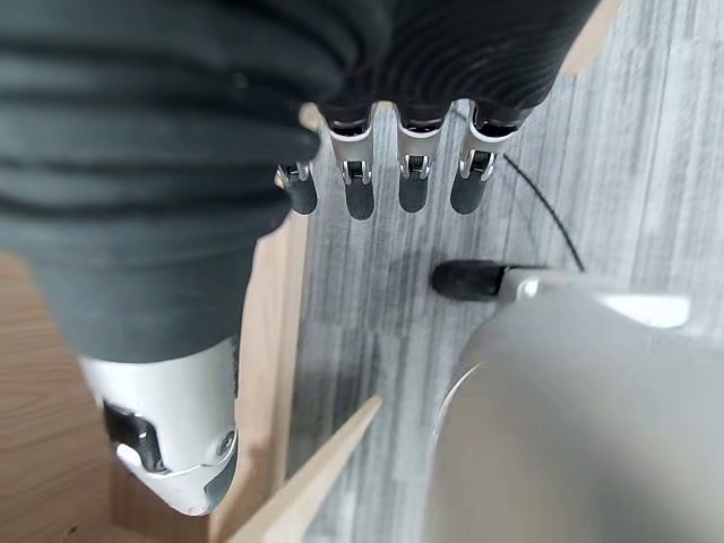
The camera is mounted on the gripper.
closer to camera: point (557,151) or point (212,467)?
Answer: point (212,467)
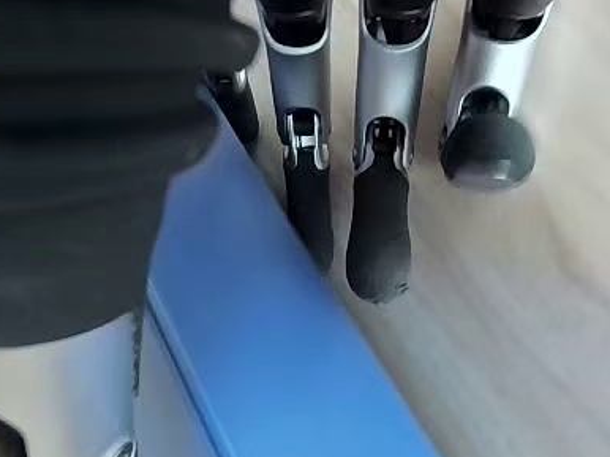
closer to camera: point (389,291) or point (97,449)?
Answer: point (97,449)
